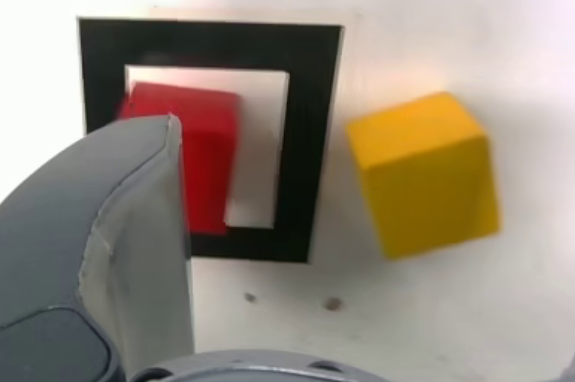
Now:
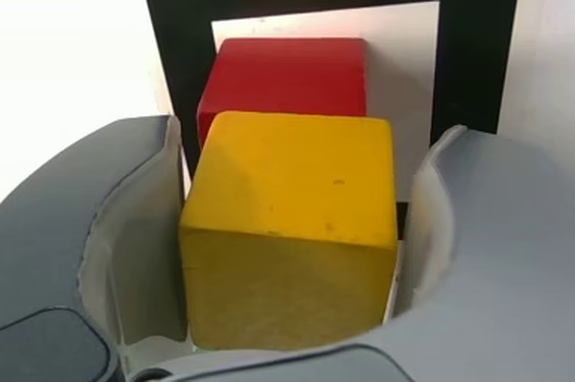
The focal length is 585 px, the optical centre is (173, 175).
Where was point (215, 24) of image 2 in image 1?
[127, 67]
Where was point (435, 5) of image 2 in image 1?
[285, 75]
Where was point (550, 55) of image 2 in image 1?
[355, 120]
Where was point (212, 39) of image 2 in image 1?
[124, 79]
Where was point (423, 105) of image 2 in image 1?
[273, 148]
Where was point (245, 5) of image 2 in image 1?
[154, 57]
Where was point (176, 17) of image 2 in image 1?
[101, 59]
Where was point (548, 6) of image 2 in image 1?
[354, 86]
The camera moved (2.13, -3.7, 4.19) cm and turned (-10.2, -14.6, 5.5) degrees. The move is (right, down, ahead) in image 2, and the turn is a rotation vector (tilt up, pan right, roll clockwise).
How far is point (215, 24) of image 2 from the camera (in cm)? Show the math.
Same point in image 1: (127, 67)
Lens distortion: small
With the camera's turn undone = (127, 67) rotated by (10.2, 14.6, -5.5) degrees = (263, -50)
Shift in y = -50 - 24 = -74 px
Pixels from centre = -50 - 175 = -225 px
Depth = (focal length · move down - pixels from centre · move ahead) / shift = (585 · (-3.7) - (-225) · 4.19) / (-74) = (-2164.5 - (-942.75)) / (-74) = -1221.75 / (-74) = 16.5 cm
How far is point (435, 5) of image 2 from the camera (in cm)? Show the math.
Same point in image 1: (285, 75)
Lens distortion: small
With the camera's turn undone = (285, 75) rotated by (10.2, 14.6, -5.5) degrees = (445, -71)
Shift in y = -71 - 5 = -76 px
Pixels from centre = -71 - 175 = -246 px
Depth = (focal length · move down - pixels from centre · move ahead) / shift = (585 · (-3.7) - (-246) · 4.19) / (-76) = (-2164.5 - (-1030.74)) / (-76) = -1133.76 / (-76) = 14.9 cm
